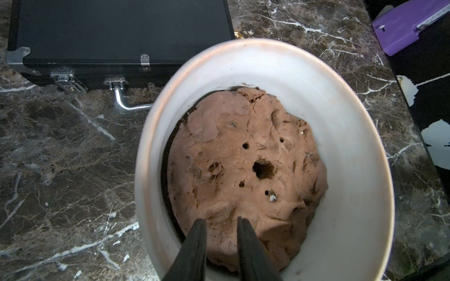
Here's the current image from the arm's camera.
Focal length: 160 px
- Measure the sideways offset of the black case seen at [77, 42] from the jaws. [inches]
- 7.4 inches to the left
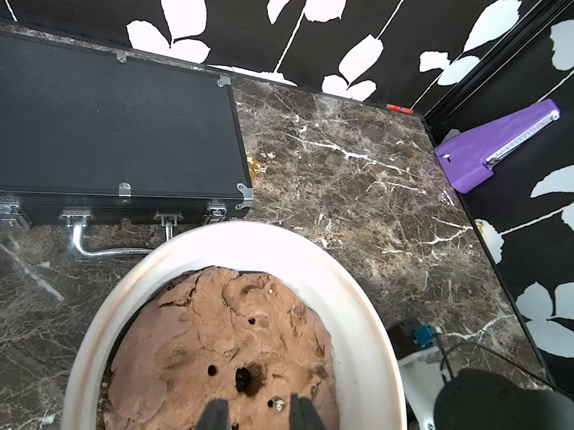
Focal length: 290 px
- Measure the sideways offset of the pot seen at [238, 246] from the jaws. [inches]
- 0.6 inches to the left
